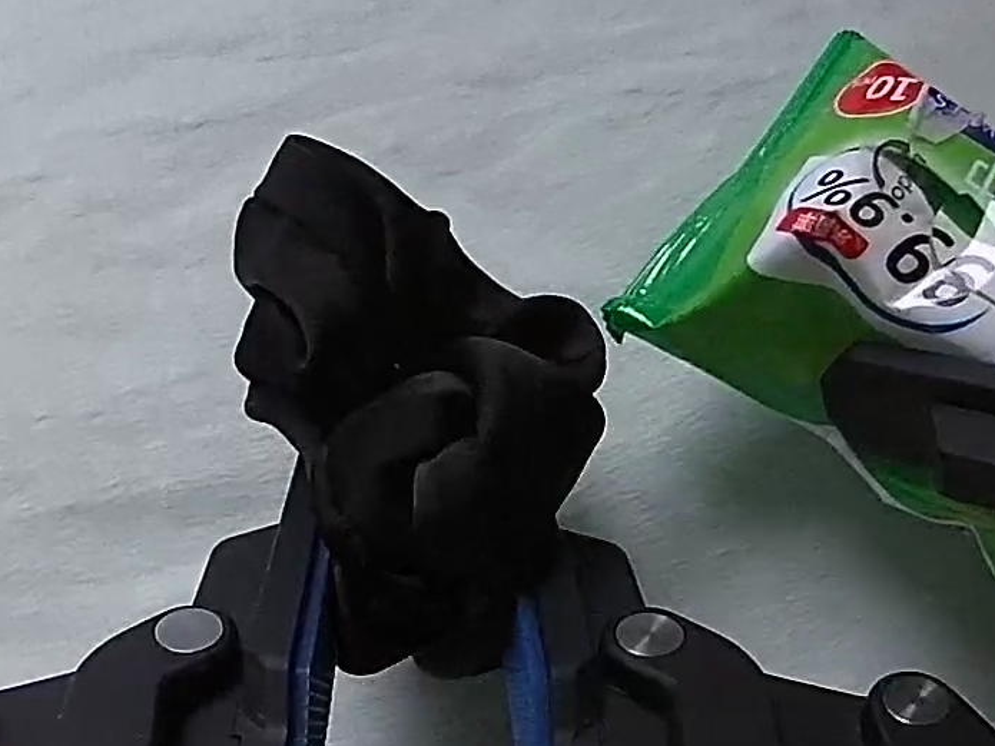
**Question:** In standard image coordinates, where y grows downward, which of the green wipes packet seen at (885,211) or the black scrunchie seen at (438,410) has the smaller y value?
**Answer:** The green wipes packet.

**Question:** Suppose this photo were printed on window glass so it reads correctly from indoors. Seen from indoors, is the green wipes packet seen at (885,211) to the right or left of the black scrunchie seen at (438,410)?
**Answer:** Right.

**Question:** If your gaze crosses the photo side to side and lands on the green wipes packet seen at (885,211) earlier than the black scrunchie seen at (438,410), which edge is it heading toward, right or left?
**Answer:** Left.

